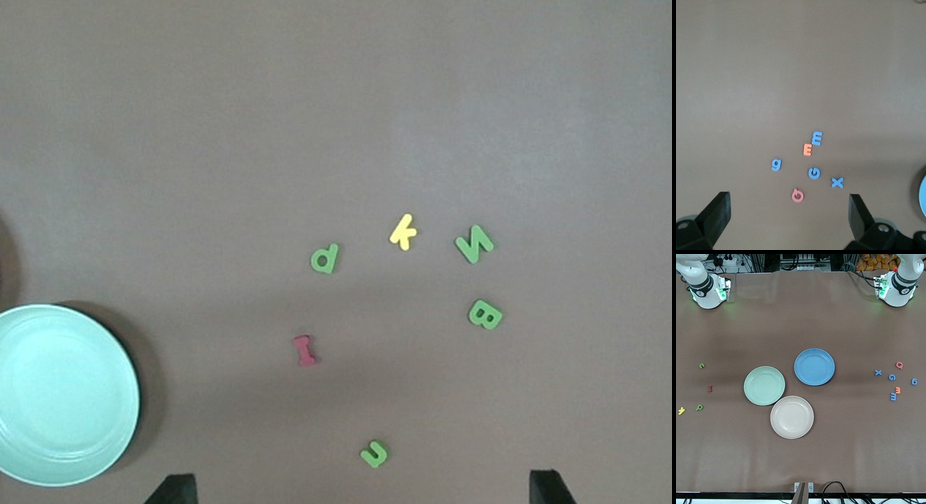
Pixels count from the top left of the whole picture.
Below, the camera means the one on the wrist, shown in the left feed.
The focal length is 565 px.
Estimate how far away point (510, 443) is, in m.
0.606
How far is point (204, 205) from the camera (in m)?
0.591
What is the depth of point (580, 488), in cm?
60.9
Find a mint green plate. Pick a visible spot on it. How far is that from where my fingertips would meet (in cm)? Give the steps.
Where the fingertips would meet: at (364, 479), depth ≈ 16.4 cm
Mint green plate: at (47, 393), depth ≈ 61.6 cm
Forward = object depth − fingertip depth = 61.6 − 16.4 = 45.2 cm
Right of the fingertips ≈ -38.0 cm
Down from the fingertips ≈ 7.2 cm
Straight-line distance = √(forward² + right² + down²) = √(45.2² + (-38.0)² + 7.2²) = 59.5 cm
